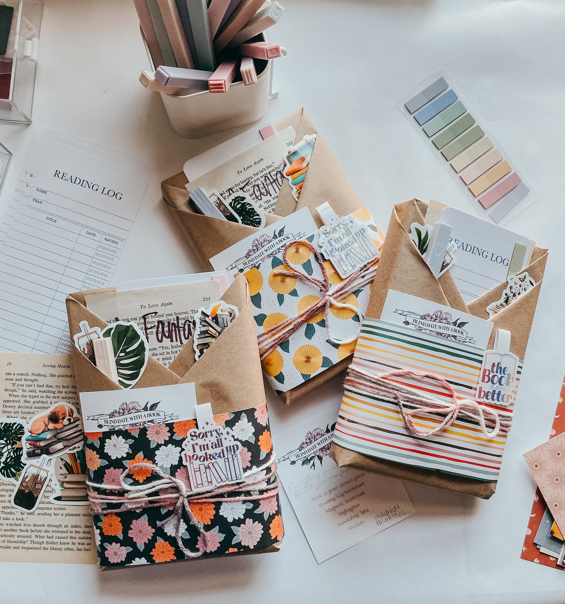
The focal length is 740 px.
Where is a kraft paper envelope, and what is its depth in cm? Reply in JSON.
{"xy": [446, 293], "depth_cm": 52.8}
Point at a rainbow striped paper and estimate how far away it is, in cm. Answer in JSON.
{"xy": [388, 421], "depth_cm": 52.1}
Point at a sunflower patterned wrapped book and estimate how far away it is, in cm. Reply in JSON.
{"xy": [285, 302], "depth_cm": 54.3}
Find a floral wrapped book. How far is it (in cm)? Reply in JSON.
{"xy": [178, 446], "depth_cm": 50.1}
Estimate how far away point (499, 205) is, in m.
0.589
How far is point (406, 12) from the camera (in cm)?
59.7
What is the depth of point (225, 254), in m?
0.546
